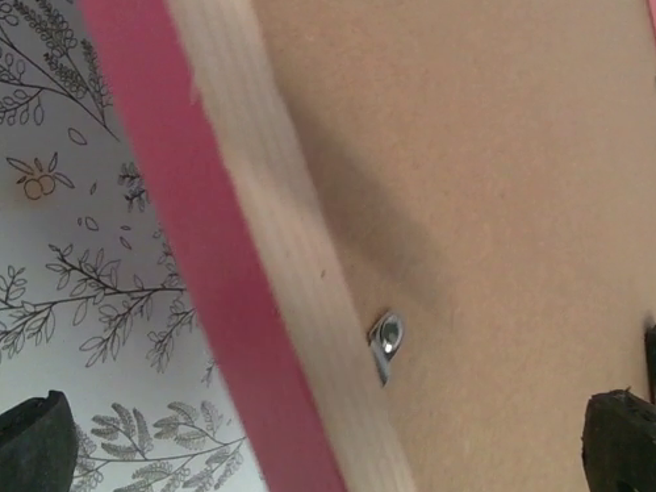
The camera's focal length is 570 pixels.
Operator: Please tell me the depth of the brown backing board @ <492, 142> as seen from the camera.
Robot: Around 153 mm.
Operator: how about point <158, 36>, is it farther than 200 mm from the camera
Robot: No
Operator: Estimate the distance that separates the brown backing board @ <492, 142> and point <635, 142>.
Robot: Just about 140 mm.
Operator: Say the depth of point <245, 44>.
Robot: It's about 83 mm away.
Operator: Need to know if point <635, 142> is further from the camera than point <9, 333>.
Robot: Yes
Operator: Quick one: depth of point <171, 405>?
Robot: I'd estimate 189 mm.
